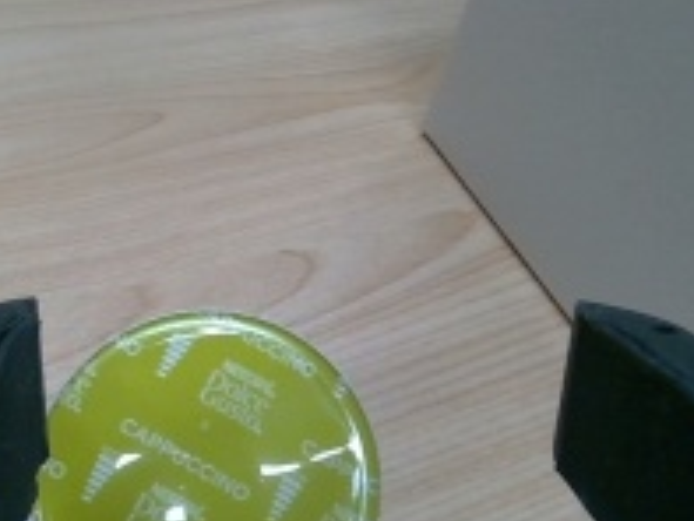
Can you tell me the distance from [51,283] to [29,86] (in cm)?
7.4

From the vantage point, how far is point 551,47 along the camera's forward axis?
0.612 ft

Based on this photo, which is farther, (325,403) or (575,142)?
(575,142)

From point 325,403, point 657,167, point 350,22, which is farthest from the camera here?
point 350,22

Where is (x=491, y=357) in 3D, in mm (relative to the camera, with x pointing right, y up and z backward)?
(33, -23, -186)

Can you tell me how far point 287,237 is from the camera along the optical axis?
0.644 feet

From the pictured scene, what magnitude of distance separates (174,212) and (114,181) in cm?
1.9

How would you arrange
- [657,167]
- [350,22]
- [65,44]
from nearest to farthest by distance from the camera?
1. [657,167]
2. [65,44]
3. [350,22]

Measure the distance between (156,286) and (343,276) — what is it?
0.046m

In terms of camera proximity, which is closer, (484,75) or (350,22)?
(484,75)

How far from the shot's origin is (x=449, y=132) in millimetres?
225

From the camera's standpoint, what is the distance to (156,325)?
123 millimetres

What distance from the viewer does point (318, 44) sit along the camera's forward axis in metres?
0.258

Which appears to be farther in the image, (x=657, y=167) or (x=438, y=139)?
(x=438, y=139)

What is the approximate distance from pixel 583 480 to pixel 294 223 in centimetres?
11.7

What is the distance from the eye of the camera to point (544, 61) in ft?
0.622

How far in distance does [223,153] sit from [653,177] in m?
0.106

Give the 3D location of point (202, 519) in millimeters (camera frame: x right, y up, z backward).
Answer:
(-21, -38, -109)

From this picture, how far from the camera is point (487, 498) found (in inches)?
6.32

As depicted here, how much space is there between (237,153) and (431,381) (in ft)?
0.277

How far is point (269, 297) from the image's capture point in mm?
182

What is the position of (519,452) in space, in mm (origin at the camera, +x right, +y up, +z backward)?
(36, -42, -170)

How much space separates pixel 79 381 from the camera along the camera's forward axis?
0.115m
